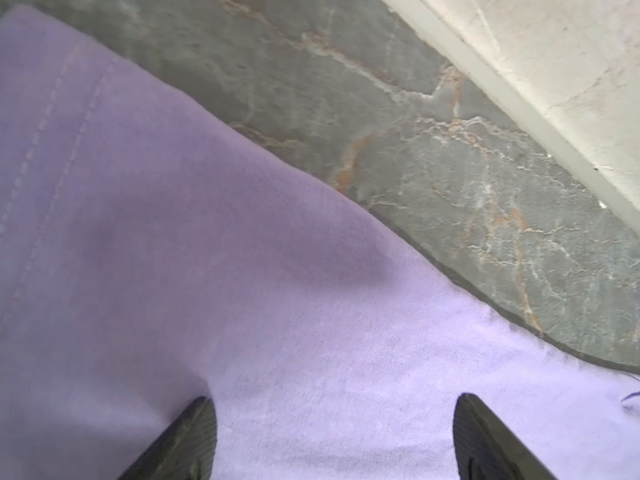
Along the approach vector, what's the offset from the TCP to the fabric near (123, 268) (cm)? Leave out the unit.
1.0

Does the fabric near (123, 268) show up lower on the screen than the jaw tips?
no

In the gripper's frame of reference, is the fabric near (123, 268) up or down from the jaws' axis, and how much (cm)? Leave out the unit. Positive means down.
-4.2

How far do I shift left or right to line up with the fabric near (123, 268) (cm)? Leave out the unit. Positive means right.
-5.3

